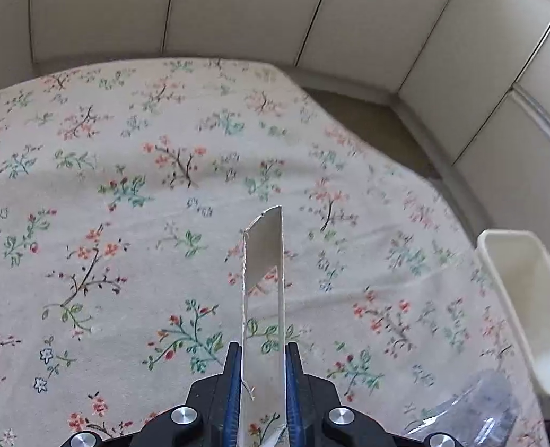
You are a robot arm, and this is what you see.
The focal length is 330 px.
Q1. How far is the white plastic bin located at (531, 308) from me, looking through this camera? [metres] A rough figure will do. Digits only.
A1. 0.41

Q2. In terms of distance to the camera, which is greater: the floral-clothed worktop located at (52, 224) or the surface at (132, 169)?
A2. surface at (132, 169)

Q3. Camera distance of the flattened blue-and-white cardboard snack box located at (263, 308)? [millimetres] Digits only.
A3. 209

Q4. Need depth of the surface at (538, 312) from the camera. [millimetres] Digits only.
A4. 400

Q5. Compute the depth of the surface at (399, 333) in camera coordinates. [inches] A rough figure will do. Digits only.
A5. 9

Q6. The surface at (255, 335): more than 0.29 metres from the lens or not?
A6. no

